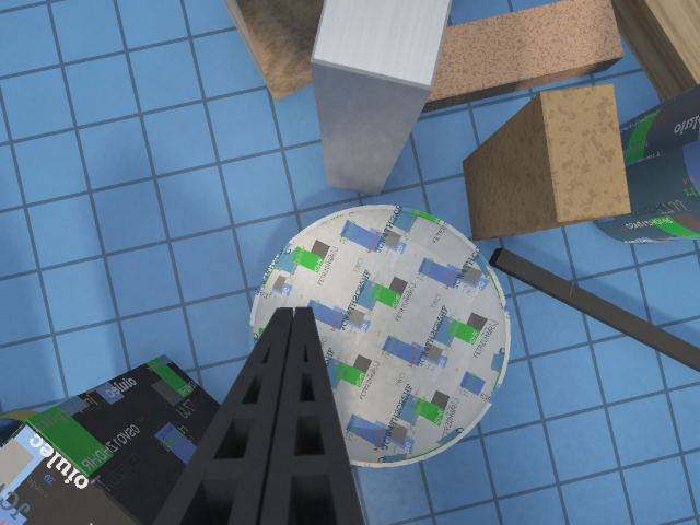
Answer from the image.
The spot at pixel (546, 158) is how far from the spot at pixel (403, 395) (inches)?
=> 6.3 inches.
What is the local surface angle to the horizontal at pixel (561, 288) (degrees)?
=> 0 deg.
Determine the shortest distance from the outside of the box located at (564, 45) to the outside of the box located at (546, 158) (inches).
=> 1.4 inches.
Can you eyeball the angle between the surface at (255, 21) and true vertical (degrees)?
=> 0 deg.
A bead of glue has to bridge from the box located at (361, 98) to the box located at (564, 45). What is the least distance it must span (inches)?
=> 0.6 inches.
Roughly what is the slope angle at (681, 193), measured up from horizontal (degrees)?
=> 90 deg.
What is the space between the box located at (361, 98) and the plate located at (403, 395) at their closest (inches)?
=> 0.3 inches.
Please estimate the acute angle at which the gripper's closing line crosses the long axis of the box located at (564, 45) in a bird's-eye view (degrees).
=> 12 deg.
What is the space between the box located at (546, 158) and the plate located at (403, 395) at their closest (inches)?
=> 0.2 inches.
